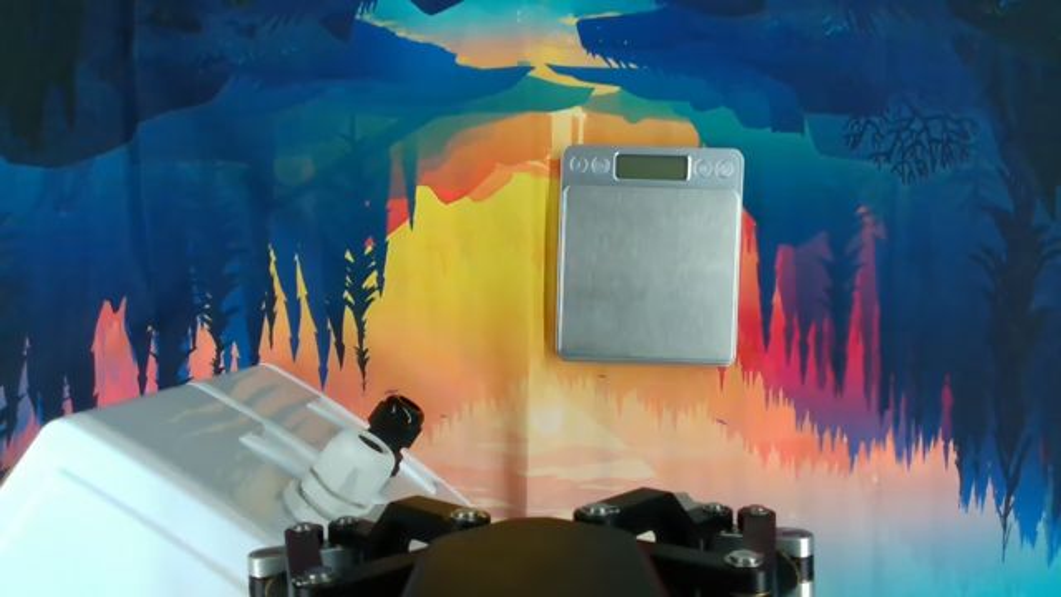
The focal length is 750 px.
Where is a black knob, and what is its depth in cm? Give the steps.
Location: (395, 420)
Endpoints: (368, 418), (411, 443)
Size in the image = sqrt((411 - 368)^2 + (443 - 418)^2) = 50 px
Physical size ≈ 2.5 cm
Distance from the camera = focal length * physical size / size in the image = 750 * 2.5 / 50 = 37.5 cm
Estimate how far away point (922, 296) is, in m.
0.464
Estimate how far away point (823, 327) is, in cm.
46.3
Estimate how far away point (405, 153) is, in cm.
45.4
